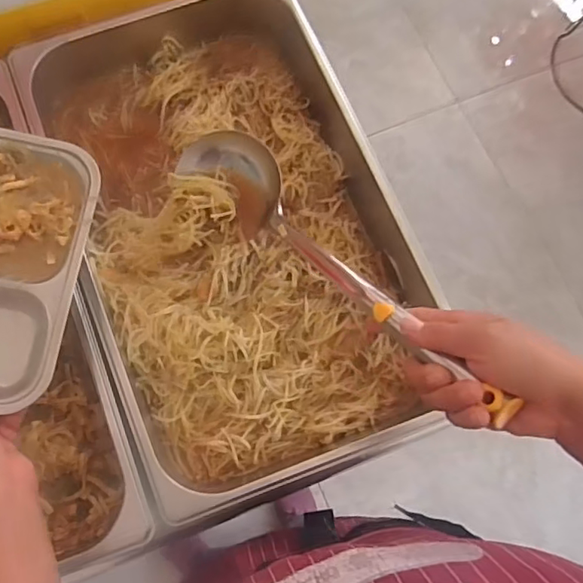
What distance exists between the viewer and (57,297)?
44.6cm

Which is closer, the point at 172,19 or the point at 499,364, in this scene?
the point at 499,364

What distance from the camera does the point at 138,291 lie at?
554 mm

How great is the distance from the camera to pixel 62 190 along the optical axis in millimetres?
482

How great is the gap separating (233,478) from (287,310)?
7.14 inches

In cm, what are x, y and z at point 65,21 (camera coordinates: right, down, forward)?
(-26.5, -30.8, 62.1)

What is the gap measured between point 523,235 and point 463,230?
149mm

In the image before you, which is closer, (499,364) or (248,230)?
(499,364)

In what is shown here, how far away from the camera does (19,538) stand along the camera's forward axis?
0.351 metres

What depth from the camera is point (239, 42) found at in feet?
2.270

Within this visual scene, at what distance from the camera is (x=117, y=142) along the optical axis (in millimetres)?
639

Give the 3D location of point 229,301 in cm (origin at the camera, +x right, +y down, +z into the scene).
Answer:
(-7.3, 1.3, 59.3)

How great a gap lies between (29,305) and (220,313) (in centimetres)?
20.3

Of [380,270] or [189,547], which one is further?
[189,547]

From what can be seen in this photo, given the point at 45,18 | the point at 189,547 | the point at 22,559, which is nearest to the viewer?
the point at 22,559

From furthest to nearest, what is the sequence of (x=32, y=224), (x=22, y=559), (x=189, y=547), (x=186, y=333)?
(x=189, y=547), (x=186, y=333), (x=32, y=224), (x=22, y=559)

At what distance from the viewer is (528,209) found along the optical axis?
1.582m

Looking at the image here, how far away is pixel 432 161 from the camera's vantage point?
65.48 inches

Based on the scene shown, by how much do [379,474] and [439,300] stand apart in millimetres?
954

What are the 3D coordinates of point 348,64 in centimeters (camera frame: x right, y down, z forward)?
(14.1, -65.5, 170.9)

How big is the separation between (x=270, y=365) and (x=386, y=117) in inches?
51.28

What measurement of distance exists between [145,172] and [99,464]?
1.086 feet

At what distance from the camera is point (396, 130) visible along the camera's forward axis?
1.693 metres
